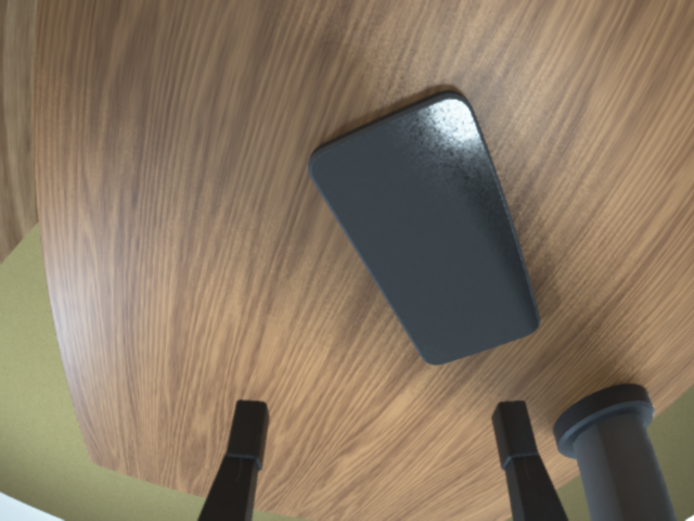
To be in line with the phone at (x=432, y=226), the fingertips should slide 2.7cm to the right.
The lateral move that lines the hand up with the surface at (x=554, y=390) is 14.4cm to the right.
Measured from the fingertips, the surface at (x=415, y=369) is 16.5cm away.
The approach depth from the fingertips to the phone at (x=432, y=226) is about 10.1cm.
The distance from the fingertips to the surface at (x=526, y=341) is 17.5cm.
